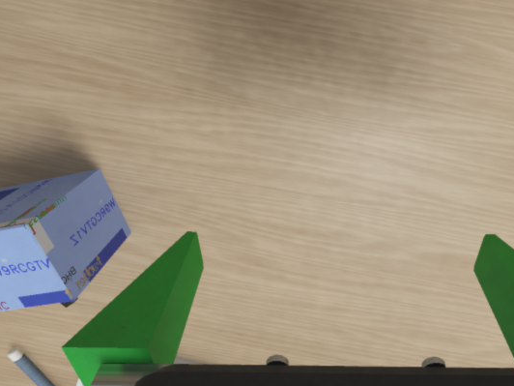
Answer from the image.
For the box seen at x=55, y=238, what's the left/right correction for the gripper? (Unit: mm) No need to be exact. Format: JSON Positive means left.
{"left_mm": 141}
Along the gripper's pointing direction, would the pen seen at x=33, y=371 lie beyond a 200 mm advance? Format: JSON
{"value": false}
How far laterally do the gripper fingers have to travel to be aligned with the pen seen at x=33, y=371? (Unit: mm) No need to be exact. Format: JSON Positive means left.
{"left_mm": 241}
